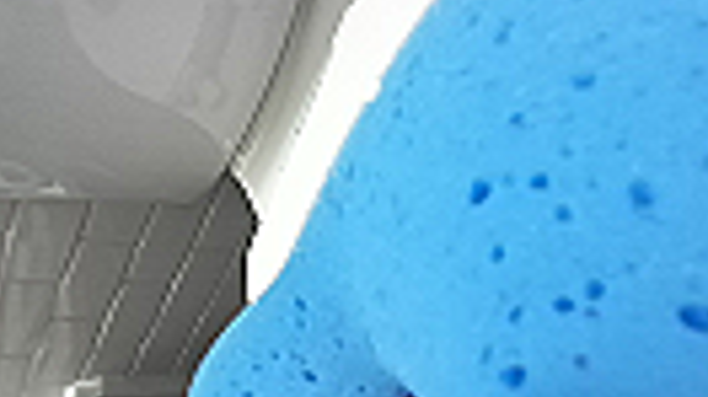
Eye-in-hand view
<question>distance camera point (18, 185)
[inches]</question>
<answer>16.5 in or so.</answer>
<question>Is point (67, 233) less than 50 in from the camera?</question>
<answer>yes</answer>
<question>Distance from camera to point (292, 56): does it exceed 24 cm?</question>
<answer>yes</answer>
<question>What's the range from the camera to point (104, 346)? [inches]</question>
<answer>31.6 in from the camera.</answer>
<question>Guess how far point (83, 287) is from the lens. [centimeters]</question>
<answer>Looks like 71.0 cm.</answer>
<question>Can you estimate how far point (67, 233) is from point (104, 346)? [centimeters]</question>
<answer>It comes to 25.9 cm.</answer>
